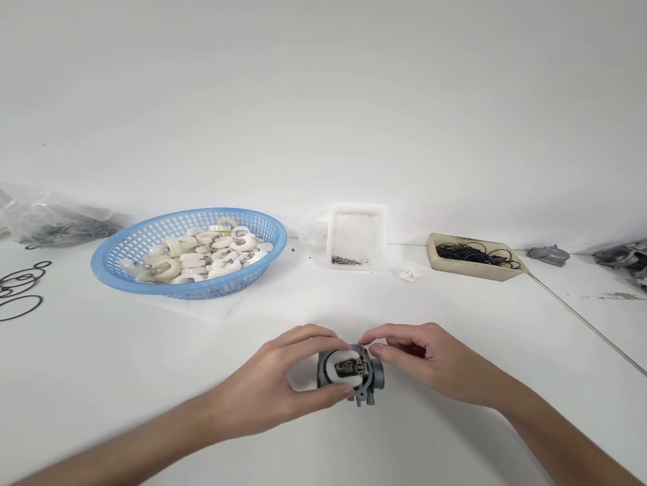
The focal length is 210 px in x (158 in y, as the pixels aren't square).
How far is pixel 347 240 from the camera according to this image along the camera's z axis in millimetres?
472

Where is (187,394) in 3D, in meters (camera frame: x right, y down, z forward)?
(-0.148, 0.216, 0.234)

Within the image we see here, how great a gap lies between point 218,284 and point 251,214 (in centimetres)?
22.4

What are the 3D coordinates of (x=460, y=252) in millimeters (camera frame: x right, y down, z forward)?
(308, 29, 475)

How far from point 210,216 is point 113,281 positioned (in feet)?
0.80

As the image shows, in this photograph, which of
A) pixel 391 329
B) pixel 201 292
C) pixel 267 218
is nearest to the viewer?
pixel 391 329

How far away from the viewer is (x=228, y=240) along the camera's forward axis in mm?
424

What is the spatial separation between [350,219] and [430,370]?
1.167 feet

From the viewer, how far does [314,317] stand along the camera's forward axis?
13.58 inches

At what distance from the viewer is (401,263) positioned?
476 millimetres

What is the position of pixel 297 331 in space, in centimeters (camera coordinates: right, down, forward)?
(-2.9, 13.0, 24.0)

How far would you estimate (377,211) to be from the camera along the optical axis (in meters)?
0.45

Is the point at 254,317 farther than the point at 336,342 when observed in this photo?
Yes

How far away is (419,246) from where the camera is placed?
53.1cm

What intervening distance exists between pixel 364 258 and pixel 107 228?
1.985 ft

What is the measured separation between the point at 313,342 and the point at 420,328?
0.373ft

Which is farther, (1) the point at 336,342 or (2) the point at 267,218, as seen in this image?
(2) the point at 267,218

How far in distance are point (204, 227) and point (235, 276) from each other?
241 millimetres

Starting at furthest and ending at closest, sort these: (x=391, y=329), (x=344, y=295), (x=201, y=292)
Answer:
(x=344, y=295)
(x=201, y=292)
(x=391, y=329)

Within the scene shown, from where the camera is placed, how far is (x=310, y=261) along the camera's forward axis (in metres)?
0.47

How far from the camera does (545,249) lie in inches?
19.97

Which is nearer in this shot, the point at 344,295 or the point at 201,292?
the point at 201,292

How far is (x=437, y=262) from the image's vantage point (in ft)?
1.46
